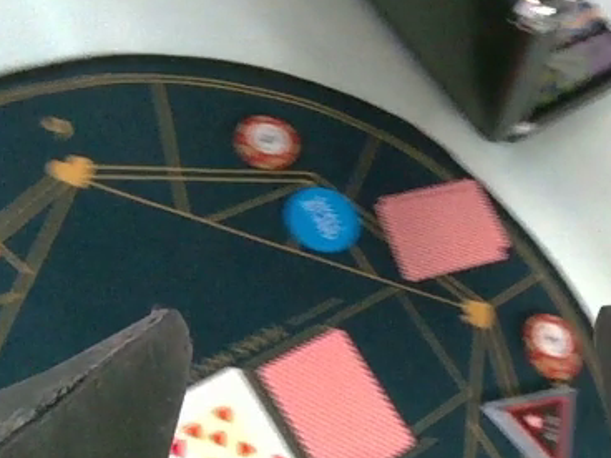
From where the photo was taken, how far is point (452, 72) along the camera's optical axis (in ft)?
1.80

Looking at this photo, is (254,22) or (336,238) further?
(254,22)

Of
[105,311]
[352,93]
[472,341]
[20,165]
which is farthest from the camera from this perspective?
[352,93]

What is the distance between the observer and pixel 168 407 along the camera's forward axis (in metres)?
0.14

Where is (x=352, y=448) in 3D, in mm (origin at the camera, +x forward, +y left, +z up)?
(431, -30, -134)

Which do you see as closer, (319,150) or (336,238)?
(336,238)

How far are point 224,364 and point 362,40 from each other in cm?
31.8

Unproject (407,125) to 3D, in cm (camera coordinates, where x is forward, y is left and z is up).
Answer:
(57.9, -8.4, 8.5)

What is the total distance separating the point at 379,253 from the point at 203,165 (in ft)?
0.45

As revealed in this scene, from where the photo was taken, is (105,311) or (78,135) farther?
(78,135)

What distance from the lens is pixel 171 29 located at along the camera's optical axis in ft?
1.83

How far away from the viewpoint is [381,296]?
1.612ft

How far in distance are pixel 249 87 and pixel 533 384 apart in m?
0.30

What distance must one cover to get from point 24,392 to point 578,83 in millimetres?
617

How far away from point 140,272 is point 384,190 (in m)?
0.19

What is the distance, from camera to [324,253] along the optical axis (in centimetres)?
49.5

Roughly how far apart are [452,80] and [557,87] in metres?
0.12

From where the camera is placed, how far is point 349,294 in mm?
484

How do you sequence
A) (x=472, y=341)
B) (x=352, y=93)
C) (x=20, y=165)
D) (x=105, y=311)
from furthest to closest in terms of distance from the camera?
(x=352, y=93)
(x=472, y=341)
(x=20, y=165)
(x=105, y=311)

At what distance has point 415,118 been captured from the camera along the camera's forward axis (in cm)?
58.8

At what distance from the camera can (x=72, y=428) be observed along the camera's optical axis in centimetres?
10.2

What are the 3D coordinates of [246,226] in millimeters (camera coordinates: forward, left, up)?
(487, 38, 2)

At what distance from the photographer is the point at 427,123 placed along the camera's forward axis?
1.929 ft
